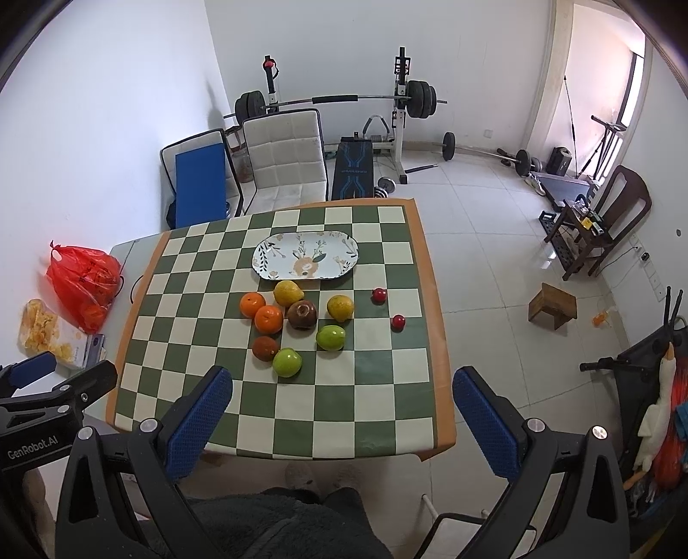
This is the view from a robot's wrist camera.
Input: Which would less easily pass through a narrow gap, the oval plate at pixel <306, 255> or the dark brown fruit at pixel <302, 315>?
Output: The oval plate
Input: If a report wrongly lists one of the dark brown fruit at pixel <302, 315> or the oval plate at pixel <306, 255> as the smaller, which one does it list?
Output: The oval plate
